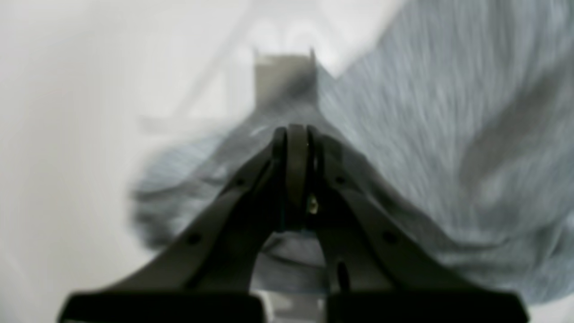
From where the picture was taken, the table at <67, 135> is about 16.9 cm away.
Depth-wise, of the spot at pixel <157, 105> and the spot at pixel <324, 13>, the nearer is the spot at pixel <324, 13>.
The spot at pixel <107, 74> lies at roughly 15.5 cm from the camera.
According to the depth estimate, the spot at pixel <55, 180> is 18.2 cm from the camera.
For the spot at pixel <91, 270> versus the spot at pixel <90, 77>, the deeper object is the spot at pixel <91, 270>.
